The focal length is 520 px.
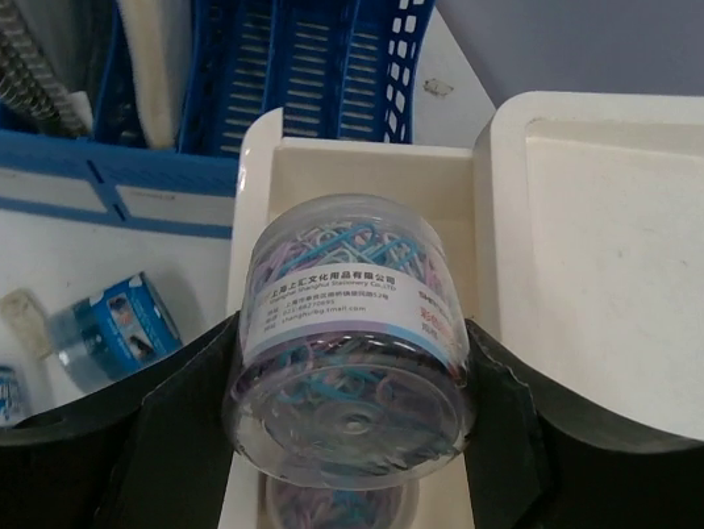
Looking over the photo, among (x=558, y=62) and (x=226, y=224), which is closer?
(x=226, y=224)

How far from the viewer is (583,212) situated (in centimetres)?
22.3

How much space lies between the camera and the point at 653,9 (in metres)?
0.358

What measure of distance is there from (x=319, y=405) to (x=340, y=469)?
0.023 meters

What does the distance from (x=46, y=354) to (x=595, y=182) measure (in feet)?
1.261

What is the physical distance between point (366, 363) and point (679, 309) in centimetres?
17.9

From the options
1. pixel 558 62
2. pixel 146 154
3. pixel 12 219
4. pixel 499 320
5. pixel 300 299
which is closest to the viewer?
pixel 300 299

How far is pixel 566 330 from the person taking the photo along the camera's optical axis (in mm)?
199

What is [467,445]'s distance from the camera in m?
0.118

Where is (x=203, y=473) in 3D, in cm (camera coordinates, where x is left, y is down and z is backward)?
(3.1, 4.4, -10.9)

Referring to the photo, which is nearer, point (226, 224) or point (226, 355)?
point (226, 355)

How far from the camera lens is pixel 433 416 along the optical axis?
0.110 m

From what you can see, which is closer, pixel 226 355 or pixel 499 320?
pixel 226 355

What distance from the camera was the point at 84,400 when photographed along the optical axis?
0.089m

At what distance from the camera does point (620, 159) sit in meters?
0.236

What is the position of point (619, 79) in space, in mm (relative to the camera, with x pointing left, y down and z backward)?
(-214, -148, -404)

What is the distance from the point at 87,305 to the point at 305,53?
0.280 m

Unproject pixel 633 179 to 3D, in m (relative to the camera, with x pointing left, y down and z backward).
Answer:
(-0.131, -0.039, -0.233)

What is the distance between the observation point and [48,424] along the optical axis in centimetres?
7.4

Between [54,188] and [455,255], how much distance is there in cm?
28.7

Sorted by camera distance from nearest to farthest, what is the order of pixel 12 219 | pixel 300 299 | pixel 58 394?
pixel 300 299 < pixel 58 394 < pixel 12 219

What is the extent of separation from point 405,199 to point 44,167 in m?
0.243

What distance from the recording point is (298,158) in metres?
0.236
